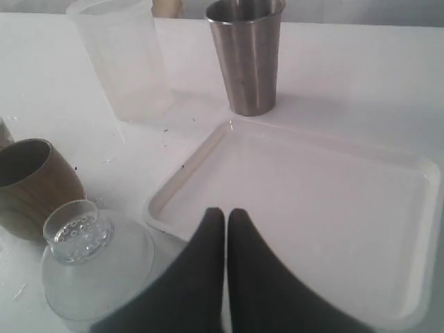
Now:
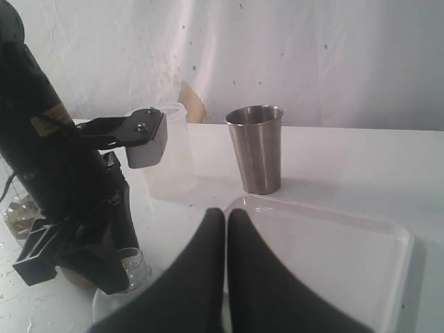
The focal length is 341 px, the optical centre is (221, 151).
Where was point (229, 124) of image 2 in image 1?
[210, 22]
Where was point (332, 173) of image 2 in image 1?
[339, 86]
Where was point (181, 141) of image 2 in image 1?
[147, 47]
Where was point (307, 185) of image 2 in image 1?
[308, 102]
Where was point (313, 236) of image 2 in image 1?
[317, 171]
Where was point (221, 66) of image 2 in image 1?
out of view
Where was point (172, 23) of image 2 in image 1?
out of view
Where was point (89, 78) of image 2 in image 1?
out of view
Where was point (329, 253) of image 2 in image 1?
[339, 195]
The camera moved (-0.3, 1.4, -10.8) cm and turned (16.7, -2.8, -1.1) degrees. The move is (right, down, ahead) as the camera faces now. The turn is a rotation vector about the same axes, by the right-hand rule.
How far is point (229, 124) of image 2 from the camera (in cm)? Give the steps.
Match in image 1: (210, 22)
Lens distortion: small
Without the rotation = (210, 22) rotated by (-16.7, 2.8, 1.1) degrees = (228, 127)
Parallax in y = 127 - 124 = 3 px, too small to triangulate
Depth by eye ≈ 49.2 cm
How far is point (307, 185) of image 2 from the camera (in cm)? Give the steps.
Match in image 1: (308, 102)
Lens distortion: small
Without the rotation = (308, 102) rotated by (-16.7, 2.8, 1.1) degrees = (326, 204)
Parallax in x = 326 - 307 = 19 px
Pixels from centre = 326 - 221 = 105 px
Depth = (focal length × move right - pixels from centre × move ahead) / parallax = (341 × (-0.3) - 105 × (-10.8)) / 19 = (-102.3 - (-1134)) / 19 = 1031.7 / 19 = 54.3 cm
